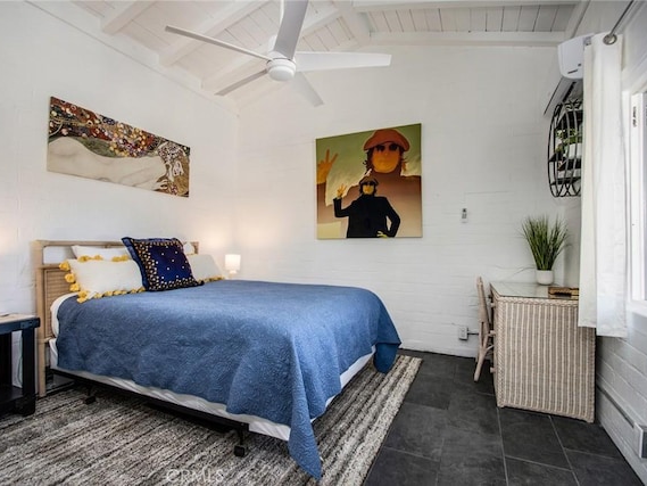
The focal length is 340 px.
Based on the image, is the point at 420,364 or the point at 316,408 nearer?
the point at 316,408

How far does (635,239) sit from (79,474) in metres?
3.04

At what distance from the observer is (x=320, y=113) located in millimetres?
4184

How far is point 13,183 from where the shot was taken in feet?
8.05

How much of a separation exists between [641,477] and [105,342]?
2.96 meters

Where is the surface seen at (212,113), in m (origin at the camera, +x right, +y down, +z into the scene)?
(-1.42, -1.65, 4.34)

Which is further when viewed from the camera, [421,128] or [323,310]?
[421,128]

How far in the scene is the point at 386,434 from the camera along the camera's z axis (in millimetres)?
1992

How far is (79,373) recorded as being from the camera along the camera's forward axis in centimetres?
236

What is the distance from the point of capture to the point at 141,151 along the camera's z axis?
3.41 metres

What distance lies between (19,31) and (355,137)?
3.02 metres

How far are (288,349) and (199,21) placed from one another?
3.12 meters

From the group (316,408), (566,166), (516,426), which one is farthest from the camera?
(566,166)

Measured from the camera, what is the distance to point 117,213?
10.5ft

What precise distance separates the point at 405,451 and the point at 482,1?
3.34 meters

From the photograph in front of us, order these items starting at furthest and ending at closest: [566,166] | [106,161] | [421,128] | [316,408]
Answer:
[421,128] → [106,161] → [566,166] → [316,408]

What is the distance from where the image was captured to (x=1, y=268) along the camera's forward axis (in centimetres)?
238

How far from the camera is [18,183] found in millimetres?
2486

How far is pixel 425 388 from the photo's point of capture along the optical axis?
2.65 m

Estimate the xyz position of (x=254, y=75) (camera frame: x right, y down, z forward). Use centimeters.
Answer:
(-52, -124, 253)

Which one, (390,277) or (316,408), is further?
(390,277)

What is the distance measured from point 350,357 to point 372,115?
2.77 m

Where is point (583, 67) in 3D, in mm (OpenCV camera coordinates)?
(1536, -1035, 2077)
